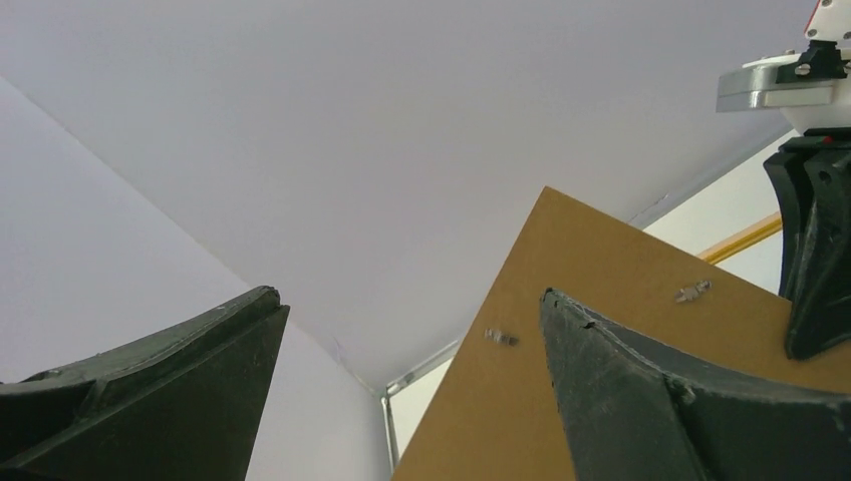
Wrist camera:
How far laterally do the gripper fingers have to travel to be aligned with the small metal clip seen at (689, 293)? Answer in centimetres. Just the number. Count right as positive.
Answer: 16.5
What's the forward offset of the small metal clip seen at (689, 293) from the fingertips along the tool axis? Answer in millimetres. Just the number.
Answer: 62
